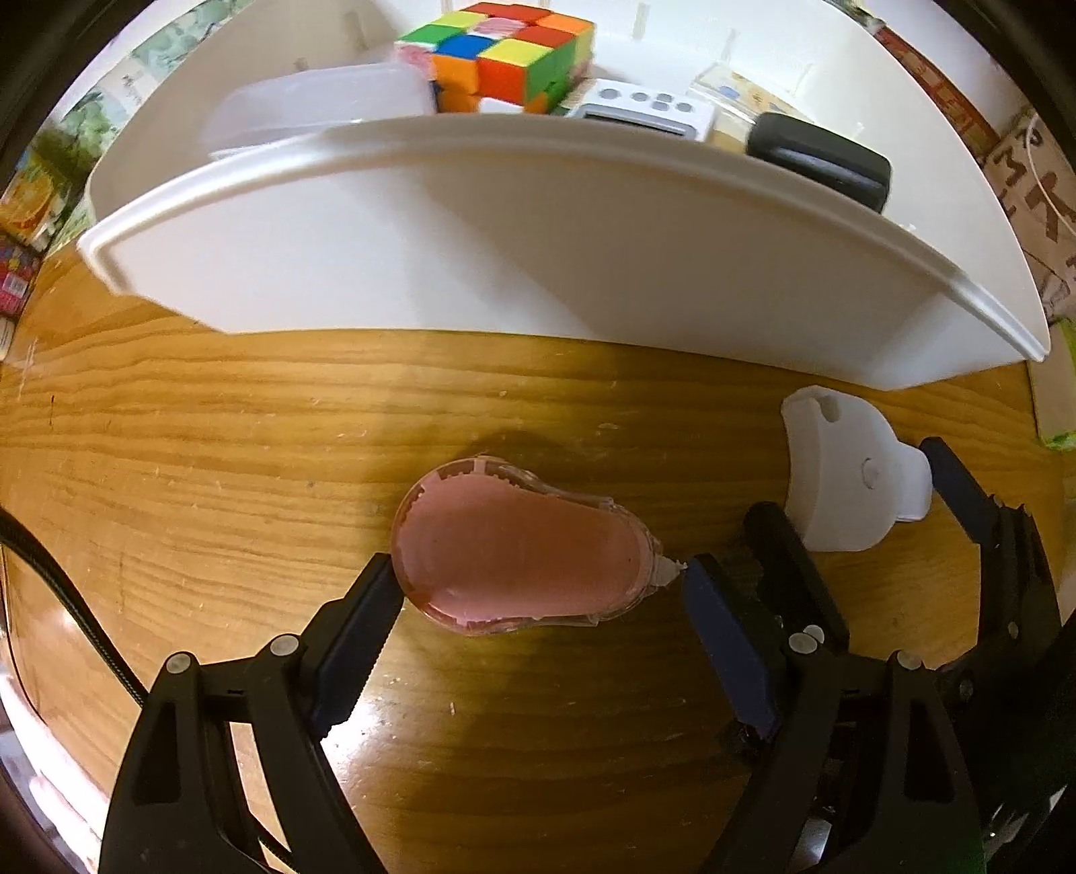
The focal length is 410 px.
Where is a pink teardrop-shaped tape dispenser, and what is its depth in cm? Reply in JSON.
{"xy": [525, 550], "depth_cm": 10.2}
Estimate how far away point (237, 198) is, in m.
0.047
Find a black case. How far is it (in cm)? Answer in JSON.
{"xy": [820, 157], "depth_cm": 9.2}
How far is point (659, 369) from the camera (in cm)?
12.9
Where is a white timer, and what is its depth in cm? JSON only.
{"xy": [639, 108], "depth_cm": 10.7}
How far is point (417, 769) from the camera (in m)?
0.107
